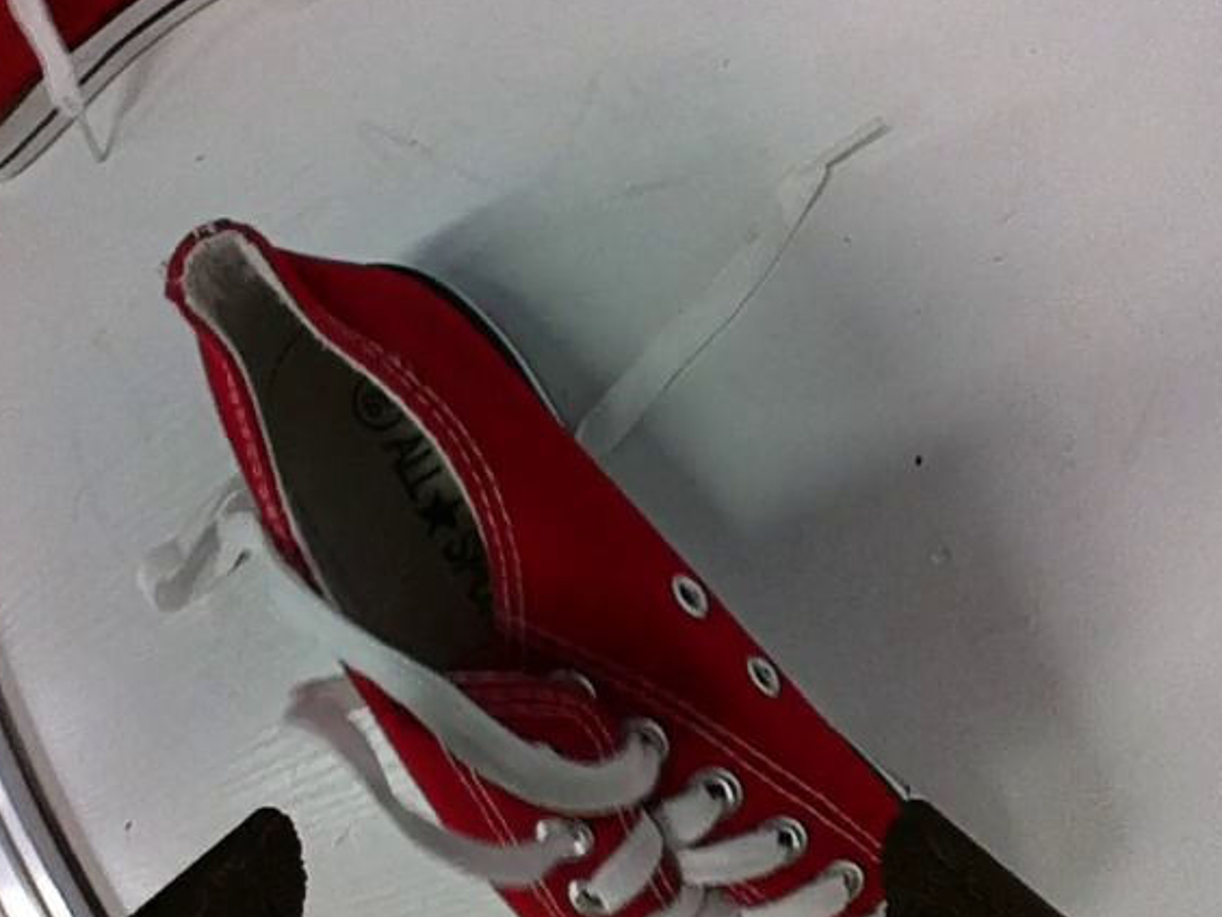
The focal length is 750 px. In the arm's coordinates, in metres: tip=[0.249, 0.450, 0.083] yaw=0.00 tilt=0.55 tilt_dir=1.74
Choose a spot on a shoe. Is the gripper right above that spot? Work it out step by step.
Shoe: pixel (18, 59)
Where the gripper would land: (619, 803)
Gap right in the image ≈ -0.183 m
Gap up in the image ≈ 0.187 m
Image right, in the arm's axes = (cos(yaw), sin(yaw)) = (cos(0.00), sin(0.00)) = (1.000, 0.000)
Image up, in the arm's axes = (-sin(yaw), cos(yaw)) = (0.000, 1.000)
Move = gap right · image right + gap up · image up = -0.183 · (1.000, 0.000) + 0.187 · (0.000, 1.000) = (-0.183, 0.187) m
New position = tip + move = (0.249, 0.450) + (-0.183, 0.187) = (0.066, 0.637) m
Distance to move = √((-0.183)² + 0.187²) = 0.262 m
Lined up (within 0.02 m)? 0.262 ≥ 0.02, so no
